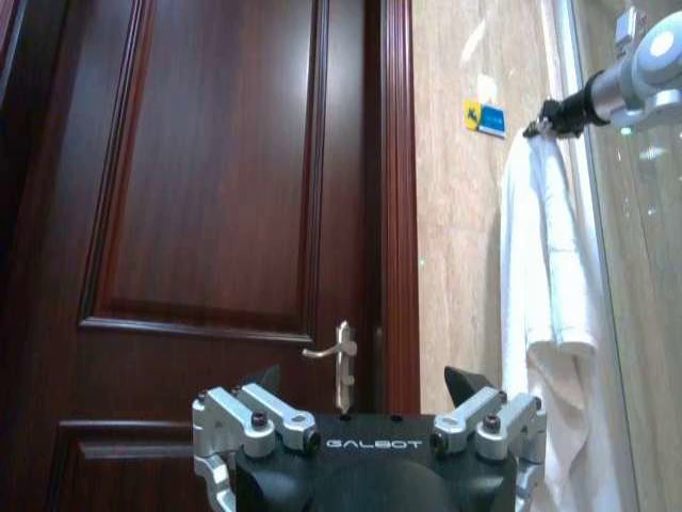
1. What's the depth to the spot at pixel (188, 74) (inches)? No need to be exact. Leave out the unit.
30
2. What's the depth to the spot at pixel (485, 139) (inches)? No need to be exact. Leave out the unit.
34
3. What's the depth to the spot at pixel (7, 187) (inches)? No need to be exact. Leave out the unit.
23
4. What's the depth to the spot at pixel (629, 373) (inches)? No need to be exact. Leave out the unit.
32
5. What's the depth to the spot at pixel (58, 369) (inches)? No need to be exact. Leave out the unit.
23
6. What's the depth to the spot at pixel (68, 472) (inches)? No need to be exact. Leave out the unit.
22
